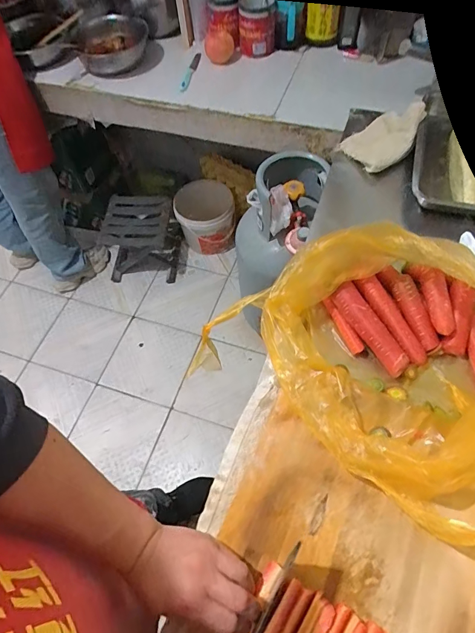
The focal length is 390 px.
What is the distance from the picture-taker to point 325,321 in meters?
0.63

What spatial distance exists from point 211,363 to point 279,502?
11.55 inches

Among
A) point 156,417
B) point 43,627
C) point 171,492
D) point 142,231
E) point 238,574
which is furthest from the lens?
point 142,231

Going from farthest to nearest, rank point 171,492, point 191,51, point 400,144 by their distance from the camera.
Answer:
point 171,492
point 191,51
point 400,144

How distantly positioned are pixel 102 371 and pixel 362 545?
123.1 cm

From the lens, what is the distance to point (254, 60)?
45.14 inches

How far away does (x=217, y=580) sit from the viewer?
1.242 ft

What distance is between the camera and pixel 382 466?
0.45 metres

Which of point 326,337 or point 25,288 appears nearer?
point 326,337

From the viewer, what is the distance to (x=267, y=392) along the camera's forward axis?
56.7 cm

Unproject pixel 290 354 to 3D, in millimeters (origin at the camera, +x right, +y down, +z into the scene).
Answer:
(75, 55, 552)

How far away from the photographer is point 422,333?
57.7 centimetres

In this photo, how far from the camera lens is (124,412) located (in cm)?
139.5

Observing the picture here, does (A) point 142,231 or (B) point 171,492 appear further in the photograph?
(A) point 142,231

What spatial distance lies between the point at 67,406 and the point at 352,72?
1465 millimetres

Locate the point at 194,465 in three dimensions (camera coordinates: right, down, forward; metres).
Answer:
(-0.139, 0.487, 1.260)

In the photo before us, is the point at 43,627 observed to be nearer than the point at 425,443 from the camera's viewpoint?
Yes

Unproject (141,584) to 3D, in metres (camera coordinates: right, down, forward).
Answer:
(-0.095, 0.266, 0.383)

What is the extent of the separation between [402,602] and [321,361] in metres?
0.28

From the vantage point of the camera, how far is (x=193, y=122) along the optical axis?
1.01 m

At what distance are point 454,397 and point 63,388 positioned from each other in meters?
1.35

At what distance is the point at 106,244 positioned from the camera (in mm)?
1601

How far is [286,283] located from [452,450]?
293 mm
